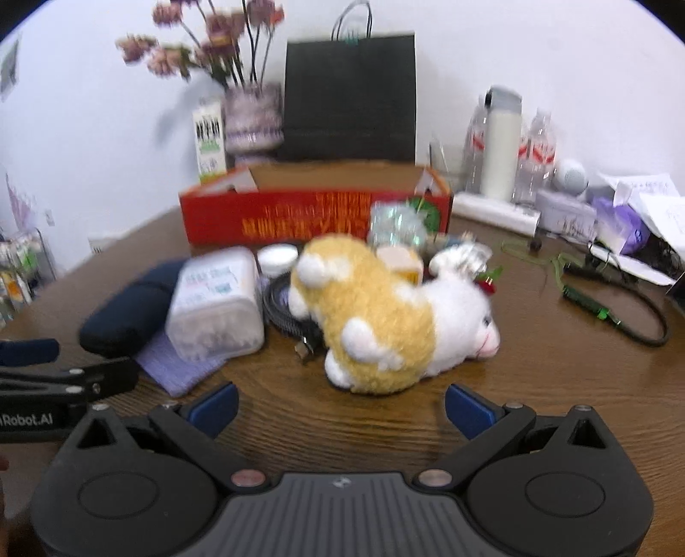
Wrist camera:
Prompt: Does the point at column 364, row 270 fall at a range of less than 10 inches from the camera?
Response: yes

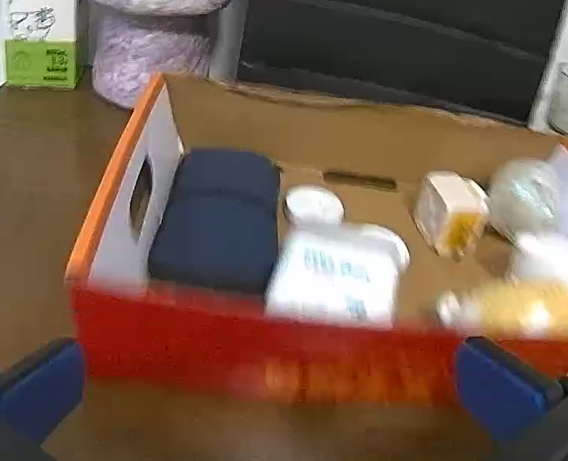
Prompt: Does the point at column 416, row 32 fall at a range of less than 10 inches from the camera?
Response: no

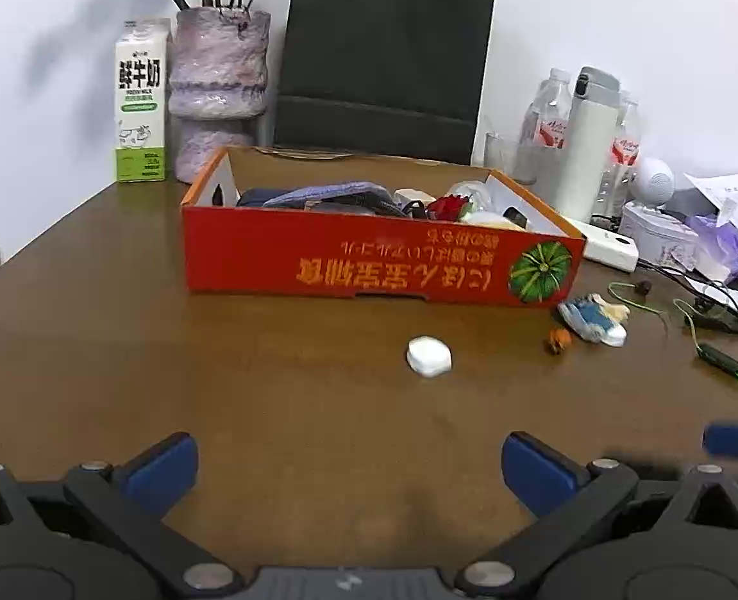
Prompt: Does the point at column 58, row 399 fall at a range of less than 5 inches from the camera?
Response: no

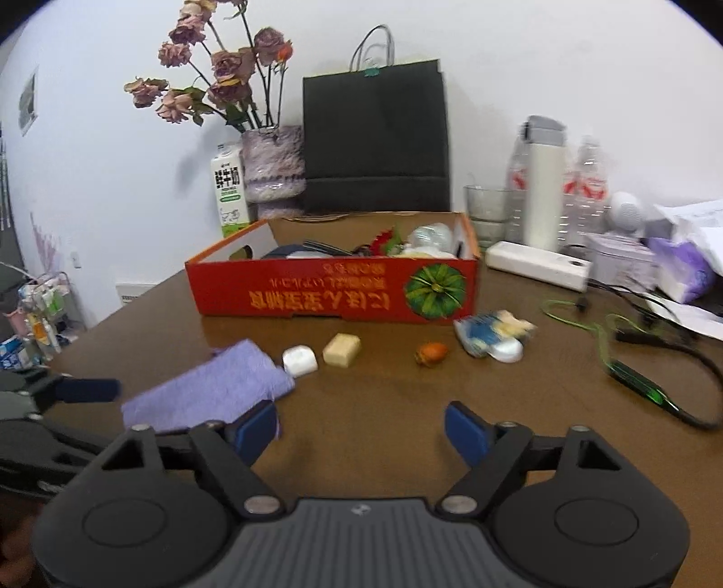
Prompt: Does the point at column 217, row 491 fall at a range of less than 5 inches from the camera?
Response: yes

